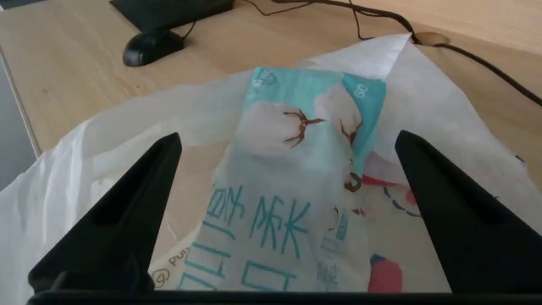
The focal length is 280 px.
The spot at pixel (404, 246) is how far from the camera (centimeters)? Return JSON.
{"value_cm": 17.5}
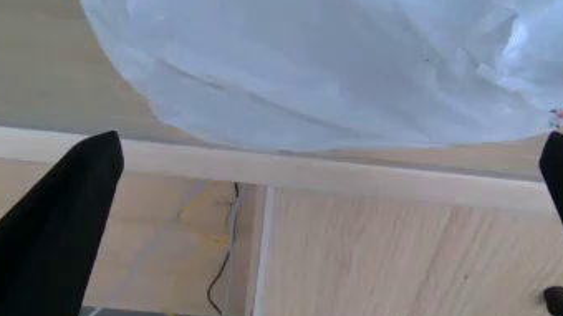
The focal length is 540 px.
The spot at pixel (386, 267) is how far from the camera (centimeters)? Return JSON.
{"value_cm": 30.7}
